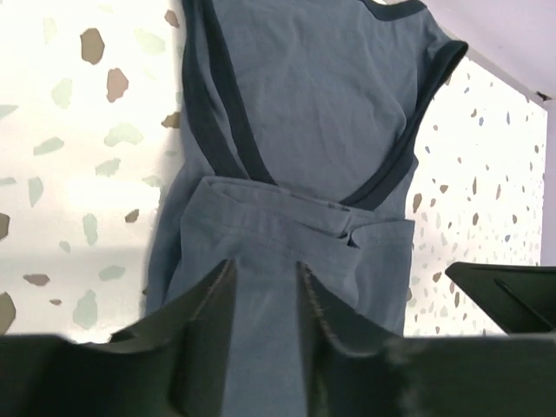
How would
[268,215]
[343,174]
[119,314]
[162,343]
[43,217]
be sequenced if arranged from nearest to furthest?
[162,343]
[43,217]
[119,314]
[268,215]
[343,174]

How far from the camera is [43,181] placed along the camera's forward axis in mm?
179

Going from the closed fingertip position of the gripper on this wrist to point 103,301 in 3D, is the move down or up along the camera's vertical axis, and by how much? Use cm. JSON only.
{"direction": "down", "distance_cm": 2.8}

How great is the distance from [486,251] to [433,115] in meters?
0.23

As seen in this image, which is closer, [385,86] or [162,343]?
[162,343]

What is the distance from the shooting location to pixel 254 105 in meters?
0.25

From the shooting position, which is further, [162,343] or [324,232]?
[324,232]

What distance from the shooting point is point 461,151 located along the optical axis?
1.422ft

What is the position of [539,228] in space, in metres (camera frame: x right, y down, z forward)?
(0.456, 0.030, 0.598)

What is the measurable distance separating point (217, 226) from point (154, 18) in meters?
0.14

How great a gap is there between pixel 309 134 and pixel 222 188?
10.2 cm

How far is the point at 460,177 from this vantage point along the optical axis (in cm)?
43.2

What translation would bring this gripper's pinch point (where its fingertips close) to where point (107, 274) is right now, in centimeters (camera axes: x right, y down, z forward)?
(-9.6, 1.3, 4.9)

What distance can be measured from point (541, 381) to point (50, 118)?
220mm

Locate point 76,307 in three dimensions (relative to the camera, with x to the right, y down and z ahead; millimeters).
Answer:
(-117, 54, 189)

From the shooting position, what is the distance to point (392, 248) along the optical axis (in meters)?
0.34

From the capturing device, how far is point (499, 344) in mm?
33

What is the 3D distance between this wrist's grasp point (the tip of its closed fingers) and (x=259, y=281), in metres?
0.11

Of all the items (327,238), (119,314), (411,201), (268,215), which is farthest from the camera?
(411,201)

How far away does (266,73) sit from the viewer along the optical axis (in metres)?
0.26

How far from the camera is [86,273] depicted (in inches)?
7.53

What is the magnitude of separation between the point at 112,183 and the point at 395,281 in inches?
10.51

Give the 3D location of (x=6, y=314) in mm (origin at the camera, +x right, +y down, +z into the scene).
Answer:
(-142, 53, 171)

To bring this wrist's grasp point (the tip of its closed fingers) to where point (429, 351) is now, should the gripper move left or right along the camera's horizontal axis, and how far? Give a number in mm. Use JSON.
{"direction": "right", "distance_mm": 22}

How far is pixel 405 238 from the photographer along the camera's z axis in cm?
34.5

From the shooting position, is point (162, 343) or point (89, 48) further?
point (89, 48)

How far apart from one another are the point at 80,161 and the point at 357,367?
0.20 metres
